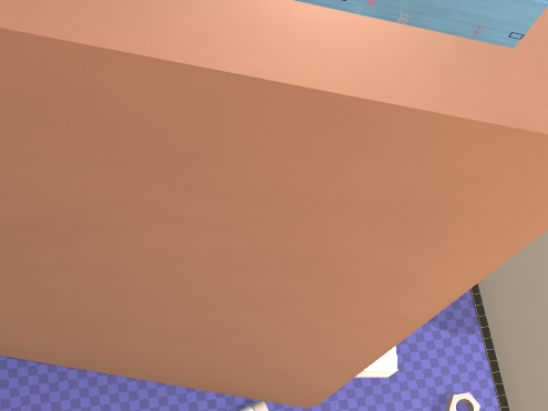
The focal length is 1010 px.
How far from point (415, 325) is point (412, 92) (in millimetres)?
277

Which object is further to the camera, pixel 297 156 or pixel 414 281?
pixel 414 281

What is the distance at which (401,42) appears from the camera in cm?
36.7

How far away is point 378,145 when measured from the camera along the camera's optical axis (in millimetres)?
390

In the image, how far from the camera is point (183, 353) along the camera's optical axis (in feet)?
2.525

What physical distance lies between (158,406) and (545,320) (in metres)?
0.823

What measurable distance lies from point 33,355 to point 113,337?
0.442ft

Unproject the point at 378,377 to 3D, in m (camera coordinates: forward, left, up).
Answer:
(0.924, -0.094, -0.155)

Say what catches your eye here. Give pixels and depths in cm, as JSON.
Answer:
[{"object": "nut", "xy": [468, 402], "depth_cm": 92.2}]

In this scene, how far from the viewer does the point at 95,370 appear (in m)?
0.877

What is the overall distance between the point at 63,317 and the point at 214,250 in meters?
0.222

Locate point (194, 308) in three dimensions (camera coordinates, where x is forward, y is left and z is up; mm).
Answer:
(645, 51, -66)

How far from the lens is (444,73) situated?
36.6 cm

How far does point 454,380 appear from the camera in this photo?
0.936m

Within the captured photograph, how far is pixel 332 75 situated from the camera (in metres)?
0.358

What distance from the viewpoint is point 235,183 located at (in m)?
0.444
